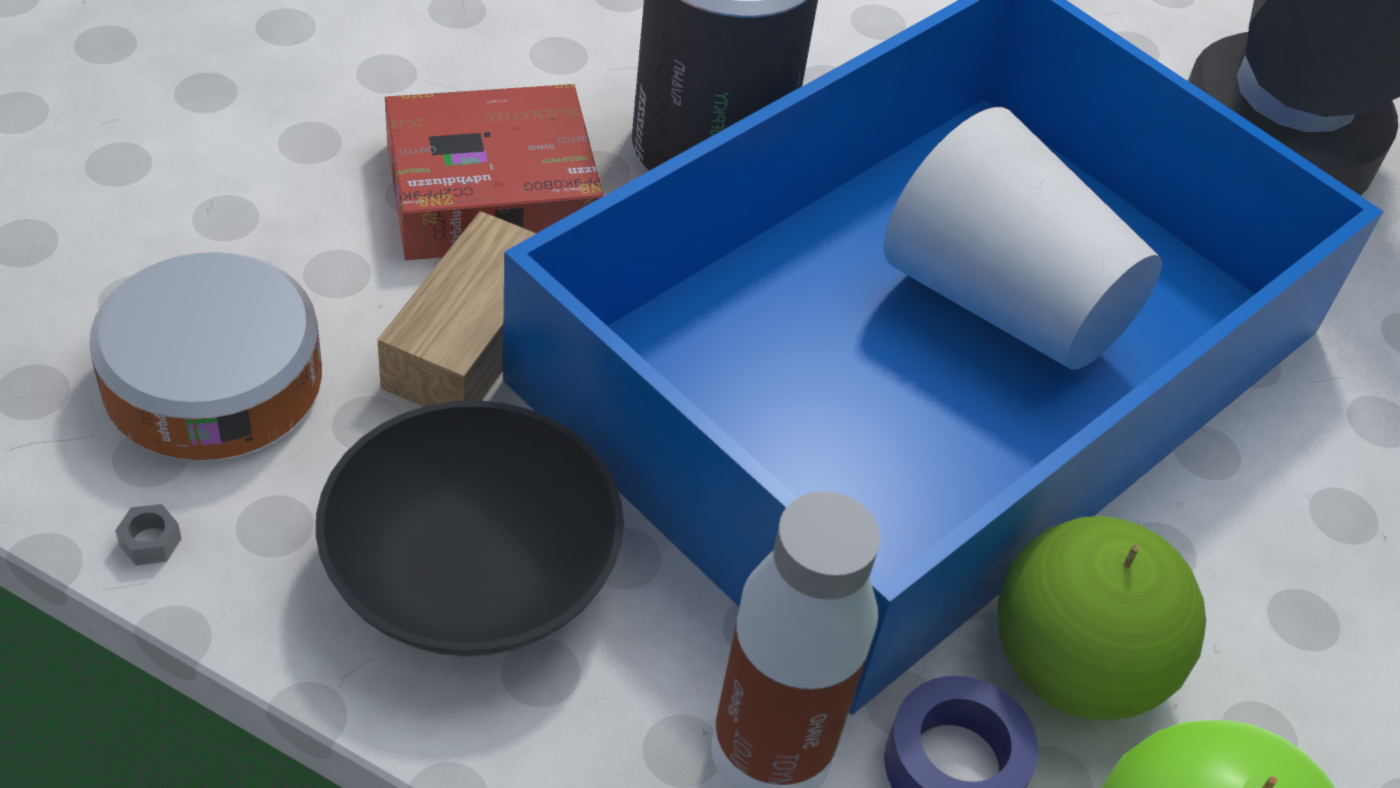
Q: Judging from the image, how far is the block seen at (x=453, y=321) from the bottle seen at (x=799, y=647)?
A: That's roughly 23.1 centimetres.
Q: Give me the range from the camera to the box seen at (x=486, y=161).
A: The camera is 74.5 centimetres from the box seen at (x=486, y=161).
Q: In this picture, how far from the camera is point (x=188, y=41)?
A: I'd estimate 82.1 centimetres.
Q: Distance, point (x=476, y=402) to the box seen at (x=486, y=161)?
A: 13.6 centimetres
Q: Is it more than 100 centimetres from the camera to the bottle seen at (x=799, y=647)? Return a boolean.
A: False
